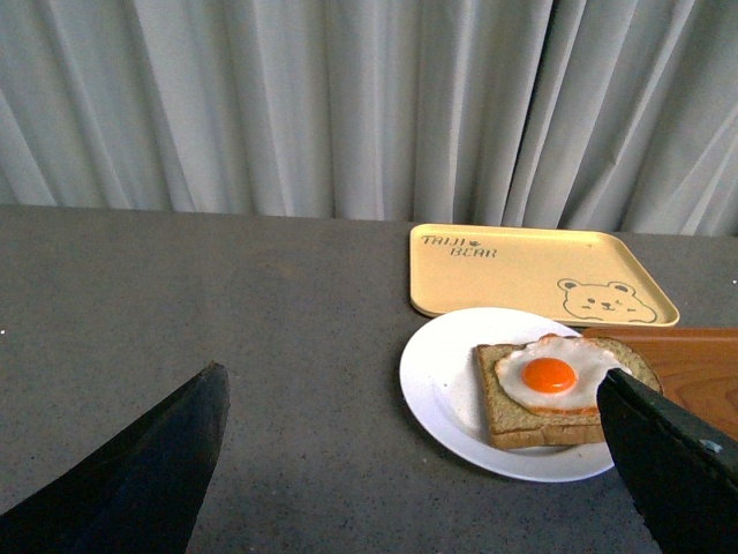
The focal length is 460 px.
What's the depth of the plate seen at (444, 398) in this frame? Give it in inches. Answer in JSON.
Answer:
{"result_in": 16.0}
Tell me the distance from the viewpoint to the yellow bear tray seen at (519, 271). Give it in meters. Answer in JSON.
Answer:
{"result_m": 0.611}
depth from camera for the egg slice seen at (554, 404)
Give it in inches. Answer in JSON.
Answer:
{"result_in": 14.6}
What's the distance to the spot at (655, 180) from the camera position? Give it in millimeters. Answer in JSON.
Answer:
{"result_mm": 680}
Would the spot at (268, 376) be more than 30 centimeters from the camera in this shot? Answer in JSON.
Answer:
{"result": true}
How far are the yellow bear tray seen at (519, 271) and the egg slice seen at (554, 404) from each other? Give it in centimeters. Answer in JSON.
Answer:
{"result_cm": 27.1}
